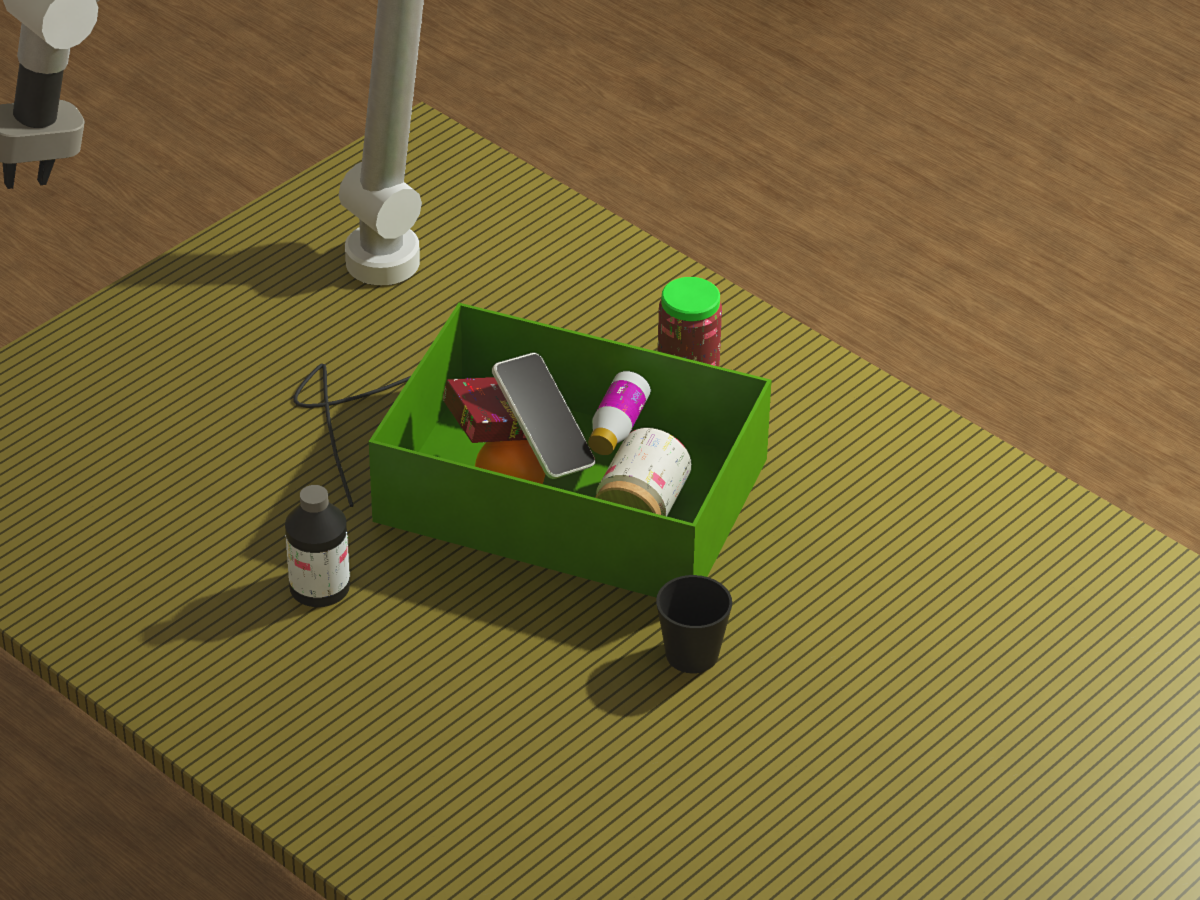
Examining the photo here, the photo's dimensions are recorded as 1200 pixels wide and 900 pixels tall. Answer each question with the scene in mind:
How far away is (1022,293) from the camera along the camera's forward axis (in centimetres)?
541.8

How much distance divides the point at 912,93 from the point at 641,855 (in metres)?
2.754

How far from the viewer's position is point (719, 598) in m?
3.525

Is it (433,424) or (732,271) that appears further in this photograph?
(732,271)

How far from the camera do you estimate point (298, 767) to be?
134.77 inches

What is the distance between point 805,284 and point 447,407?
1680 millimetres

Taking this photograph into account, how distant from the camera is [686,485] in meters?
3.750

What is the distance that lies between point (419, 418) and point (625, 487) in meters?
0.279

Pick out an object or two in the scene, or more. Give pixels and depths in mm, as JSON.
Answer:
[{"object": "bottle", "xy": [317, 550], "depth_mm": 3544}]

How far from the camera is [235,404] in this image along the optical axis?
385.2cm

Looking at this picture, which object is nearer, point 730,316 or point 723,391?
point 723,391

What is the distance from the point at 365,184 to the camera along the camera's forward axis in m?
3.951

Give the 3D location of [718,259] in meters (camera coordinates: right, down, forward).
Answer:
(0.197, -0.316, 5.477)

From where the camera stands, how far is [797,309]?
17.655ft

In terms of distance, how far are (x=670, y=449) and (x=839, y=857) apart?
56.1 cm

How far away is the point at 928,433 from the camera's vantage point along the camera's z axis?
3.826 m

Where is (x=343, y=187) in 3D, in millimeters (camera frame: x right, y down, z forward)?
(-309, -316, 3976)

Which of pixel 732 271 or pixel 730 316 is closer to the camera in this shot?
pixel 730 316
